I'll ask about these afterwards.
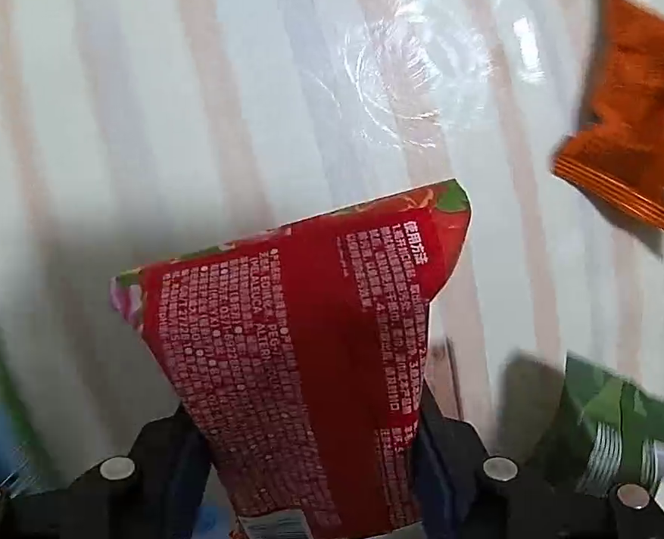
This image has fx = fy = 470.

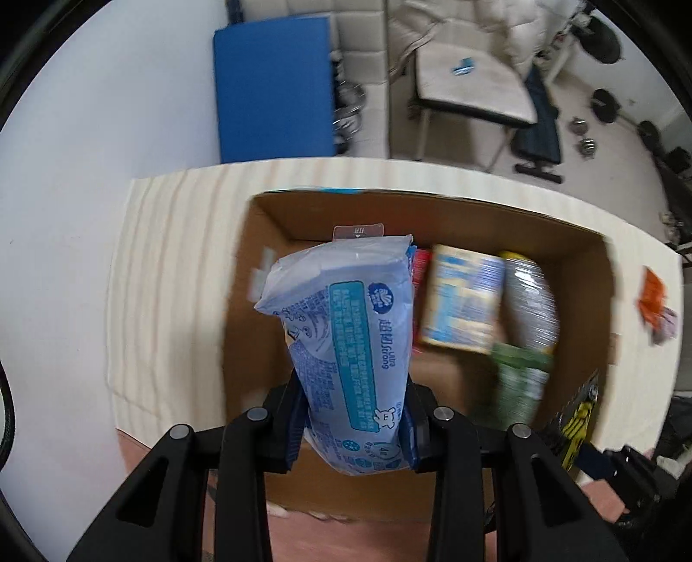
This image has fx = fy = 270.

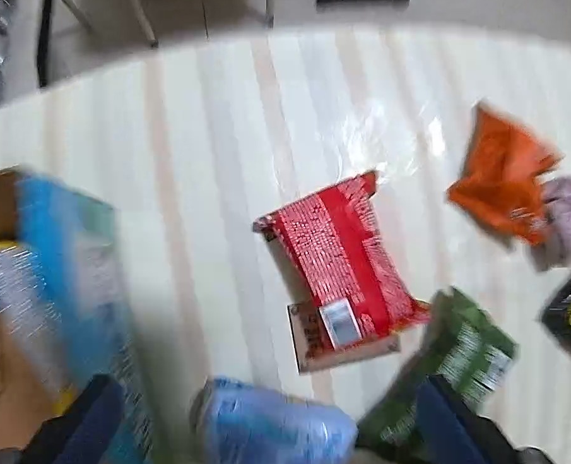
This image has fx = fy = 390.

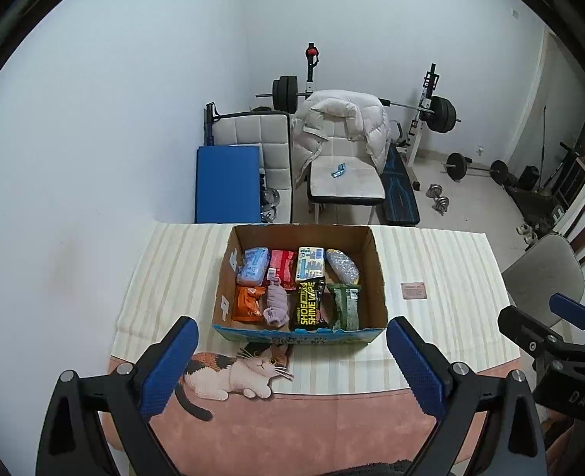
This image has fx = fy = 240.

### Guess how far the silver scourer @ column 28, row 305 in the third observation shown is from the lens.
Roughly 20.4 centimetres.

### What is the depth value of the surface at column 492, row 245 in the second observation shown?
That's 23.5 centimetres.

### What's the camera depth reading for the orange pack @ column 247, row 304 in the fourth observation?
Somewhere near 50.5 centimetres.

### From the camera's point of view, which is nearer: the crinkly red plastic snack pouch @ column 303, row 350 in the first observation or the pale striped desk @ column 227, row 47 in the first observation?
The crinkly red plastic snack pouch is closest.

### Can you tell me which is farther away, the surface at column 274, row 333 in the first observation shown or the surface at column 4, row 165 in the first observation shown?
The surface at column 4, row 165 in the first observation shown, I'd say.

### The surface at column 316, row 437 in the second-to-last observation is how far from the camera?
The depth is 22.4 centimetres.

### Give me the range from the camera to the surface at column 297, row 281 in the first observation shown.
It's roughly 7.8 centimetres from the lens.

